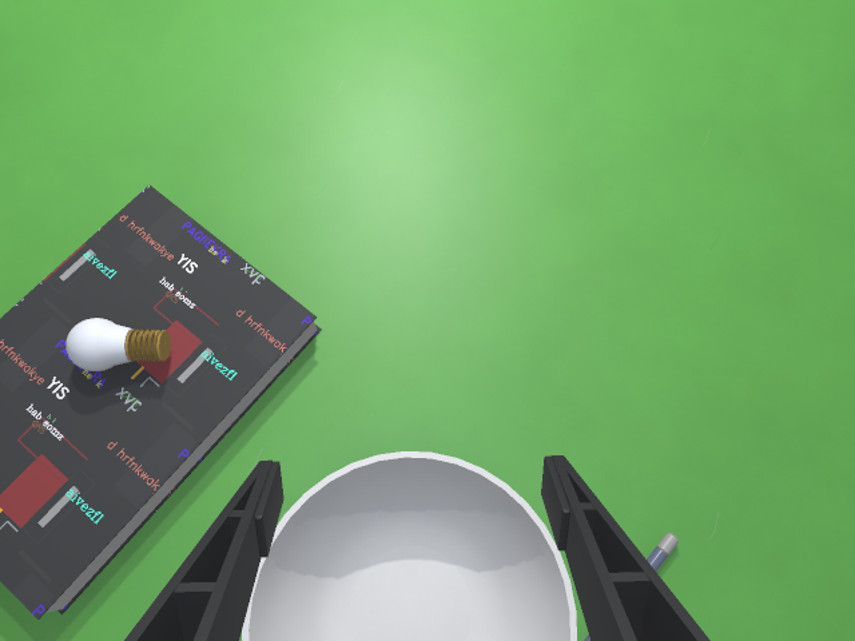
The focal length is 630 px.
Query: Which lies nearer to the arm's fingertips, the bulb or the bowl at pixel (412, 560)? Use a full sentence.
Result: Of the bulb and the bowl, the one closer to the gripper's fingertips is the bowl.
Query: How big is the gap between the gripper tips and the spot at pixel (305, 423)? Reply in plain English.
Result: Straight-line range from the fingertips to the spot at pixel (305, 423): 0.212 m.
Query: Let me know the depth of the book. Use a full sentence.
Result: The distance between the lens and the book is 0.325 m.
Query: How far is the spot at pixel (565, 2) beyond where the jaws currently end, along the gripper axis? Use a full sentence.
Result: The approach depth from the fingertips to the spot at pixel (565, 2) is about 0.390 m.
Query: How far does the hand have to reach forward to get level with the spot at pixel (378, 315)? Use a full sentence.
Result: Along the gripper's pointing direction, the spot at pixel (378, 315) lies ahead of the fingertips by 0.222 m.
